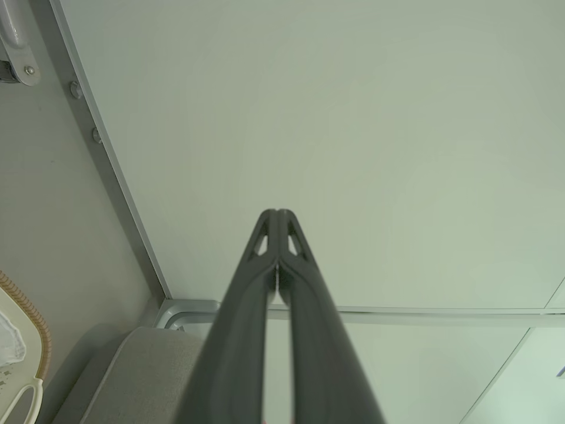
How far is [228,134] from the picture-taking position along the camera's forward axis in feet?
1.97

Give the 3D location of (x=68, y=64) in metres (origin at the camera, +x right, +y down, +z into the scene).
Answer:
(-0.472, -0.327, 0.588)

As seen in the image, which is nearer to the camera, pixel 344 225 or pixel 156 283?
pixel 344 225

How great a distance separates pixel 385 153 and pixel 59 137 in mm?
692

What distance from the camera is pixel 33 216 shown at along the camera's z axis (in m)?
0.52

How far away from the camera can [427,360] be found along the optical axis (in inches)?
40.35

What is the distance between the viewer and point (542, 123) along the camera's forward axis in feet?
1.76

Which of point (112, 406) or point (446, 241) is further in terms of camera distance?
point (446, 241)

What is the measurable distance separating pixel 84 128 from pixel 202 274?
0.50 metres

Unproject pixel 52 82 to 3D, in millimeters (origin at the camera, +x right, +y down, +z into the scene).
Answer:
(-476, -269, 550)

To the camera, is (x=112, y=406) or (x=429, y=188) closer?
(x=112, y=406)

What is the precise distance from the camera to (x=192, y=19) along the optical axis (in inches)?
18.78

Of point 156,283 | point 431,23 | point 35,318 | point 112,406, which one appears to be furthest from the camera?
point 156,283

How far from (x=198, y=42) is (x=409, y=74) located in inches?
15.14

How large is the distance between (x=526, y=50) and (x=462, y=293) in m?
0.63

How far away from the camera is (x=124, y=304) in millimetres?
806

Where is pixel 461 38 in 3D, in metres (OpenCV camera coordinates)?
(0.300, -0.290, 0.469)

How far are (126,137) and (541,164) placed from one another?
0.88 metres

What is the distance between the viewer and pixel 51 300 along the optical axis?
1.844 feet

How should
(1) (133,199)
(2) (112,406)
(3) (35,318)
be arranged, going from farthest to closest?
(1) (133,199)
(2) (112,406)
(3) (35,318)

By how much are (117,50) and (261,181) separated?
385 mm

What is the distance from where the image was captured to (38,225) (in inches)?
20.91

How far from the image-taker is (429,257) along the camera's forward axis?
0.77 metres
